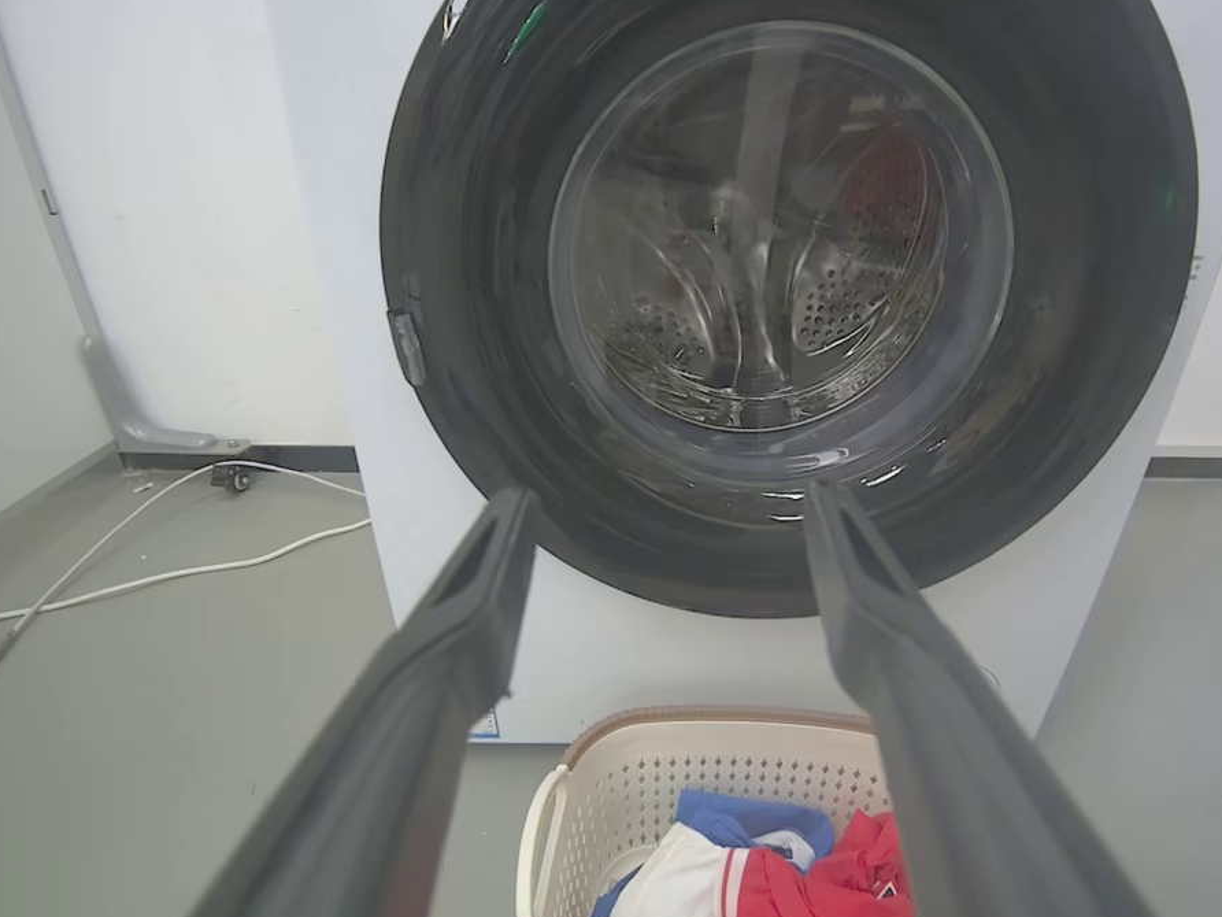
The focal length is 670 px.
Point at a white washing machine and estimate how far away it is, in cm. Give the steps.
Pixel: (751, 235)
Edge pixels: (343, 362), (1182, 362)
Size in pixels = 1182 - 343 = 839 px
Physical size ~ 59.0 cm
Distance = focal length * physical size / size in pixels = 670 * 59.0 / 839 = 47.1 cm
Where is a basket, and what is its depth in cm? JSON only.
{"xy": [776, 755], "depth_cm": 55.6}
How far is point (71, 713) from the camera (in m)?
0.70
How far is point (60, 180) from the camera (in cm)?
93.8
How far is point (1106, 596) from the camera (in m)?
0.91
